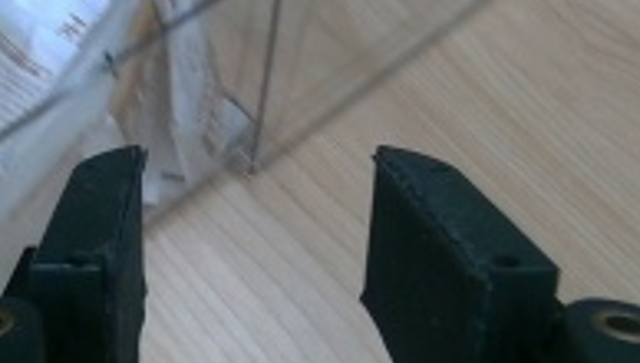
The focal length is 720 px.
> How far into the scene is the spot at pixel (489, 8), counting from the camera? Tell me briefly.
Roughly 325 millimeters from the viewpoint.
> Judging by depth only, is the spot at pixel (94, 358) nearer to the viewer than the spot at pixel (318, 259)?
yes
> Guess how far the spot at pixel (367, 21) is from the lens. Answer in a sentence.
Its depth is about 249 millimeters.
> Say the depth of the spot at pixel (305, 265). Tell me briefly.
Roughly 252 millimeters.
